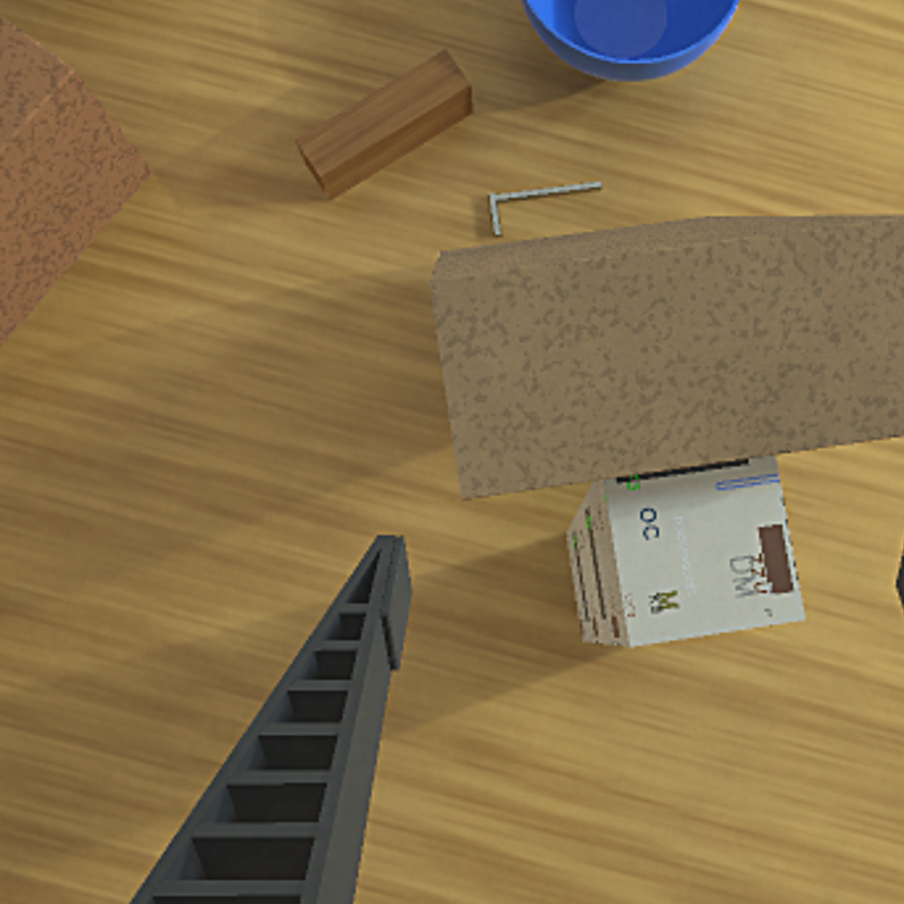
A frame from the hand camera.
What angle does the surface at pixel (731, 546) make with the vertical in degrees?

90°.

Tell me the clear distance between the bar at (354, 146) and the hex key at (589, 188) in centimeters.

3.3 cm.

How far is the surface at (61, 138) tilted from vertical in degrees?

0°.

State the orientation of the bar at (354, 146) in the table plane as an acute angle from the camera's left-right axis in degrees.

33°.

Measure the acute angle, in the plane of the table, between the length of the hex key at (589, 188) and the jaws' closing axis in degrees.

8°.

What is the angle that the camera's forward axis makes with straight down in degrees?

10°.

